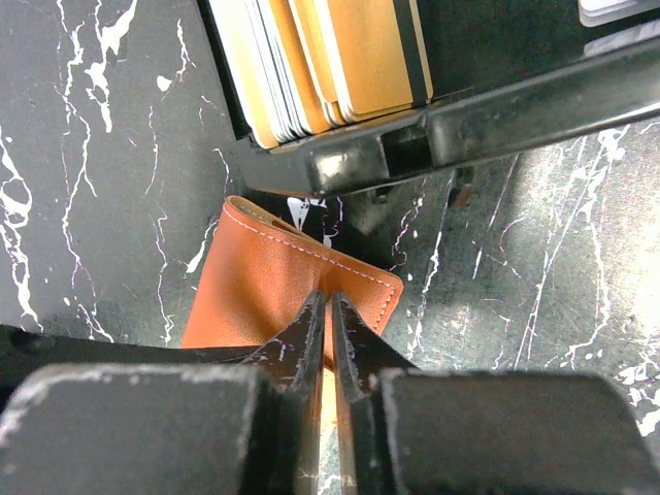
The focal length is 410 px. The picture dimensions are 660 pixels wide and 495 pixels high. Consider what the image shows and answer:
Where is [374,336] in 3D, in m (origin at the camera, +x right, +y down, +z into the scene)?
(0.010, 0.021, 0.100)

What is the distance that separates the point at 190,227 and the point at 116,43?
76mm

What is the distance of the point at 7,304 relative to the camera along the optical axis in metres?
0.228

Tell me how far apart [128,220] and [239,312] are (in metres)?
0.070

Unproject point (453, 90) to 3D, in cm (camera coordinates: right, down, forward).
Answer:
(3.7, -5.0, 12.5)

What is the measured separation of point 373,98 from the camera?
91 millimetres

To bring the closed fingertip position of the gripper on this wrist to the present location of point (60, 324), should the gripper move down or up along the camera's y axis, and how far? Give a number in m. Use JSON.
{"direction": "down", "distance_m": 0.021}

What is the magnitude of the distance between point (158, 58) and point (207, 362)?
4.48 inches

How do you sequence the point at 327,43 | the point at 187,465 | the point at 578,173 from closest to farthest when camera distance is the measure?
the point at 187,465 < the point at 327,43 < the point at 578,173

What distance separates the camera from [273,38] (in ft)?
0.262

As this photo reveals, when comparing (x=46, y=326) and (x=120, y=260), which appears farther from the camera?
(x=46, y=326)

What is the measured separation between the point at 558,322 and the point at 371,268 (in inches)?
2.72

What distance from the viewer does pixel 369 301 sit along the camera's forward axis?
0.483ft

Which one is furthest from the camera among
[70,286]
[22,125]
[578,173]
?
[70,286]

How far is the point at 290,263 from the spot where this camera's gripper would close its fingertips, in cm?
2.1

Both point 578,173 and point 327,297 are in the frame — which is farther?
point 327,297

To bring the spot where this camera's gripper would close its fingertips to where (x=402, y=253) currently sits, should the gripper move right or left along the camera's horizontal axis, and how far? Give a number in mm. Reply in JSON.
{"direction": "right", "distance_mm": 27}

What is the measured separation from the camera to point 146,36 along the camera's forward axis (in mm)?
149

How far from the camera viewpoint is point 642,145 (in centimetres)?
11.7

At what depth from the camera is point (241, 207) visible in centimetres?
15.7

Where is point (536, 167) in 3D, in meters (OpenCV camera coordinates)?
(0.064, -0.027, 0.127)

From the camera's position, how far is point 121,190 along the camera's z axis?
0.177 meters

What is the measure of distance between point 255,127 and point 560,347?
13.0cm

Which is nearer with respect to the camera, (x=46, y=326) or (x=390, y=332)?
(x=390, y=332)

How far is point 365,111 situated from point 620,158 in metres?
0.085

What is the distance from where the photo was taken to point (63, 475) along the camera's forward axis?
30 millimetres

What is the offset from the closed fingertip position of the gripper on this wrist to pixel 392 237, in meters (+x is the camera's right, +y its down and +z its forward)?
(0.023, -0.025, 0.000)
